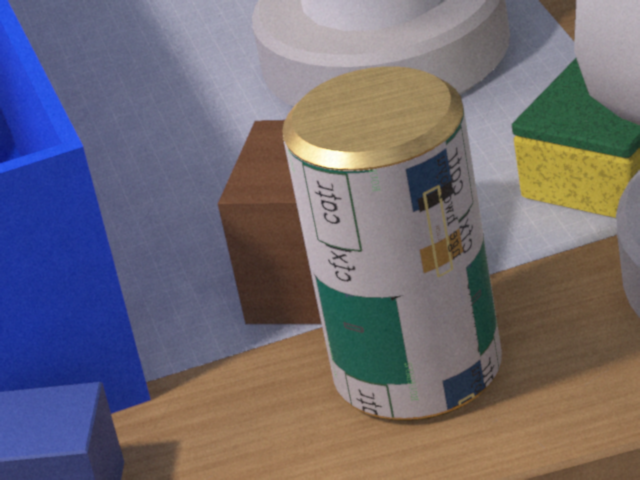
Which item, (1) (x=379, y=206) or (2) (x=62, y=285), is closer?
(1) (x=379, y=206)

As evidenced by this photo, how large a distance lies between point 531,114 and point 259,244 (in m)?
0.135

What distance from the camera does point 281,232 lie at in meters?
0.904

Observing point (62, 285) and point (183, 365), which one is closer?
point (62, 285)

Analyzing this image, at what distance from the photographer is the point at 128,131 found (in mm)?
1080

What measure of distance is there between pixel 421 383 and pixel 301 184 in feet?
0.300

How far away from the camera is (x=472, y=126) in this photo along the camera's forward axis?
1033 mm

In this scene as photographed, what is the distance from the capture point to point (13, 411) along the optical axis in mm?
846

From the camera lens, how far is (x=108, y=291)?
0.873 m

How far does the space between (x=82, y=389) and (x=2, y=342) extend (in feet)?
0.135

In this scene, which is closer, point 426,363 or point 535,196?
point 426,363

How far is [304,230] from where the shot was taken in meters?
0.840

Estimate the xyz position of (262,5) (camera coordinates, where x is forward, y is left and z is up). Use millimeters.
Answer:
(1087, 27, 111)

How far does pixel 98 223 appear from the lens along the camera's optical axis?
2.811 feet

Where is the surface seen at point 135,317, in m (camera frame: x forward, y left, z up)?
(0.954, 0.077, -0.032)

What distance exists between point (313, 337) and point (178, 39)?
273 millimetres

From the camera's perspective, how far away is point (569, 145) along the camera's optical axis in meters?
0.944
